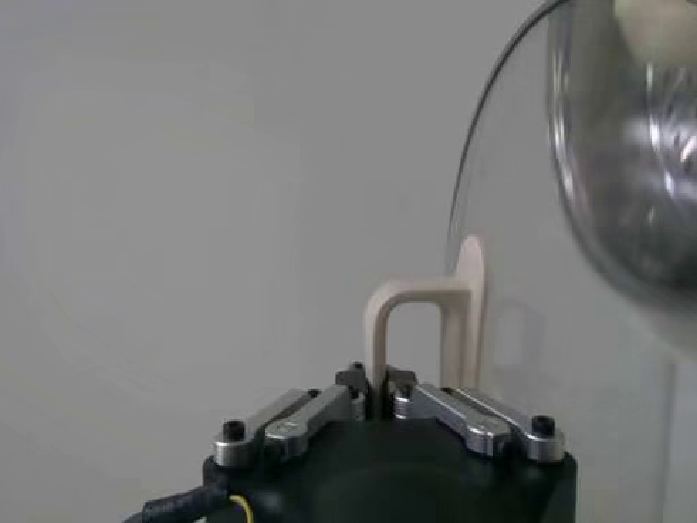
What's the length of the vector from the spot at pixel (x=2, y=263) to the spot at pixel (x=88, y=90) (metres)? 0.266 metres
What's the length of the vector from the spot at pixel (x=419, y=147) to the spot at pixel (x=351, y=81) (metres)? 0.105 metres
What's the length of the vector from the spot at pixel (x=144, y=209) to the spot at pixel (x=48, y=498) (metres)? 0.465 metres
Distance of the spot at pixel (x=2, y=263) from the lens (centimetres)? 62.2 centimetres
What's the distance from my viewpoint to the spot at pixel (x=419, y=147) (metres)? 0.532 metres
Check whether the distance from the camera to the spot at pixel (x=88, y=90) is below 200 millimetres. no
